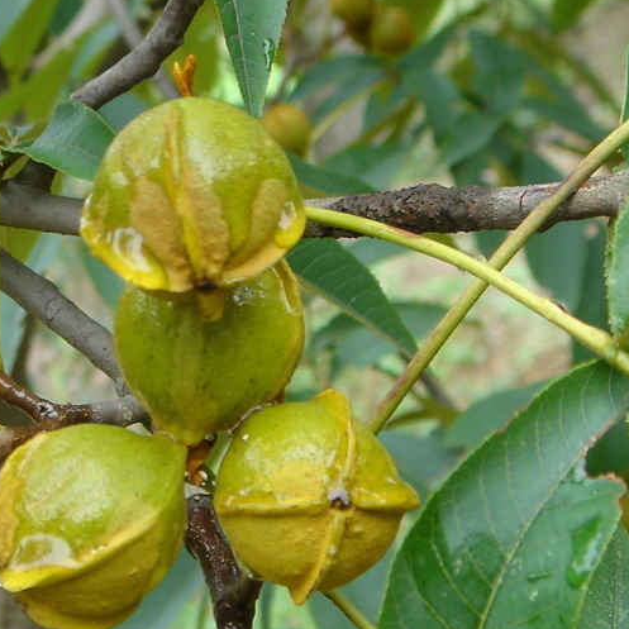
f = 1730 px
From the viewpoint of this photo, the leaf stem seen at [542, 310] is 0.246 m away.
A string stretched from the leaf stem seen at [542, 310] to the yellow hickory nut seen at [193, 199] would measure 0.052 m.
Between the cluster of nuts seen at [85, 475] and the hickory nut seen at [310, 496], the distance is 0.033 m.
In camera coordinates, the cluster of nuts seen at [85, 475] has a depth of 0.253 m.
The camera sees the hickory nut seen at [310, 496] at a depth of 0.247 m.
